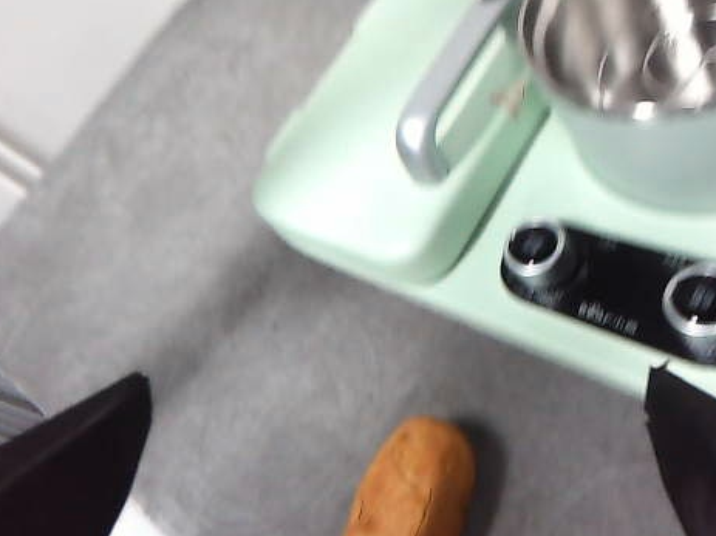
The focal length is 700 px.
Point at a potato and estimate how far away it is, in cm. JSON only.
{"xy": [409, 505], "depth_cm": 34.7}
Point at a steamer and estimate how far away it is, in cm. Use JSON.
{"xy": [695, 27], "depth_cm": 35.6}
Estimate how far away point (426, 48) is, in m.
0.46
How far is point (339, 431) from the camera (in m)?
0.45
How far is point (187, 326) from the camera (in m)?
0.57
